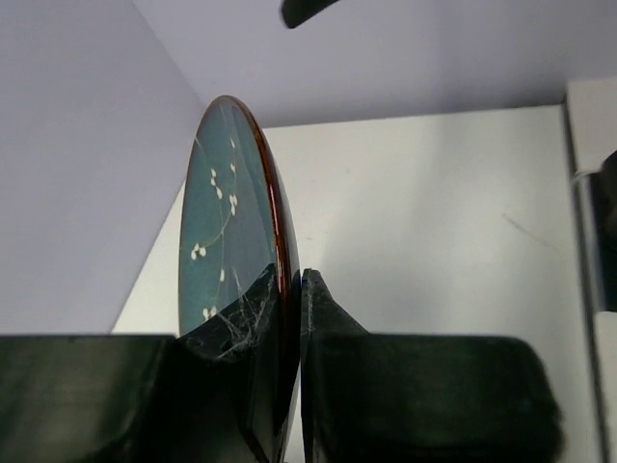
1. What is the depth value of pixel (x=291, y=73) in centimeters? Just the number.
72.4
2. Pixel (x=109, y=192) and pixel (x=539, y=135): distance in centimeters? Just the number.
71.1
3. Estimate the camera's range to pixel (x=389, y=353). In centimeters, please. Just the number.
3.3
